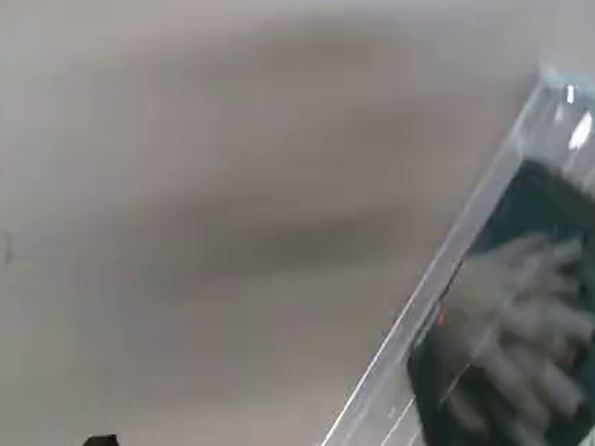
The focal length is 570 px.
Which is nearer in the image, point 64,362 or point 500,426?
point 500,426

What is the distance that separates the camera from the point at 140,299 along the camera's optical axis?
0.40m

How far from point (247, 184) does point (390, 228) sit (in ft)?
0.31

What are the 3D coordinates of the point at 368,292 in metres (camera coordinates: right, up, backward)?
(0.047, -0.046, -0.375)

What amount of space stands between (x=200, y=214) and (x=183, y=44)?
0.344 feet

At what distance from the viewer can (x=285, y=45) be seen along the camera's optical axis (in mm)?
328

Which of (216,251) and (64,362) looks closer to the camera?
(216,251)

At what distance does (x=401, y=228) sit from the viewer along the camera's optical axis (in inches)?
14.09

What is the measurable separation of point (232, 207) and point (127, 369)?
0.502 feet

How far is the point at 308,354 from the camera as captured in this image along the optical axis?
1.302 ft

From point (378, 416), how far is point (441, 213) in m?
0.16

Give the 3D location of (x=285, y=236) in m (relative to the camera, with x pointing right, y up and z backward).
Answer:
(-0.008, -0.009, -0.368)

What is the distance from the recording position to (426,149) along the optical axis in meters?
0.34

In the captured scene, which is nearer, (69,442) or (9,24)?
(9,24)

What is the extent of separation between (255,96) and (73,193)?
0.449 feet

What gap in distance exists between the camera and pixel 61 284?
39.7 centimetres

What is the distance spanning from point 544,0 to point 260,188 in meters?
0.20

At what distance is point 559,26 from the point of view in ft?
1.01

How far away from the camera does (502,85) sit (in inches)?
12.67

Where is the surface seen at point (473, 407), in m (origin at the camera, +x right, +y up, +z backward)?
(0.092, -0.096, -0.287)

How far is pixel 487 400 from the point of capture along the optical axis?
0.910 feet

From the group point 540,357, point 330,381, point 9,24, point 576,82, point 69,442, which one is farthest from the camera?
point 69,442

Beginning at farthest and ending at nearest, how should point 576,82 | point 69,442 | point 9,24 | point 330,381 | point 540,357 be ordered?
1. point 69,442
2. point 330,381
3. point 9,24
4. point 576,82
5. point 540,357
